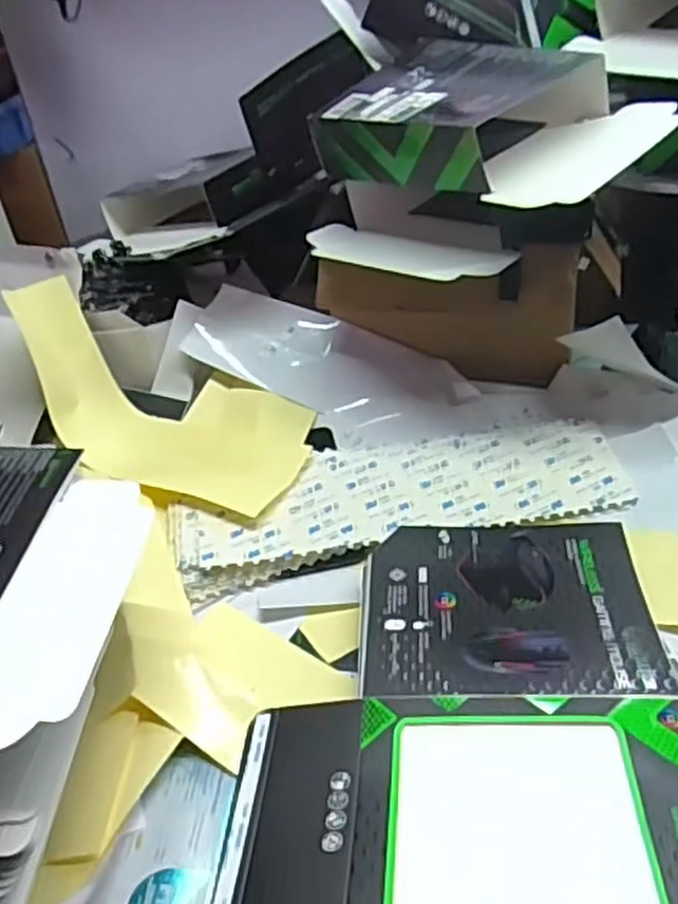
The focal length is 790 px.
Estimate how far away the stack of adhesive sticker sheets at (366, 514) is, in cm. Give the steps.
Endpoints: (172, 546), (611, 450)
True size: about 36.9 cm
Apparent size = sqrt((611 - 172)^2 + (546 - 450)^2) = 449 px
Distance from the camera = focal length * true size / apparent size = 790 * 36.9 / 449 = 64.9 cm
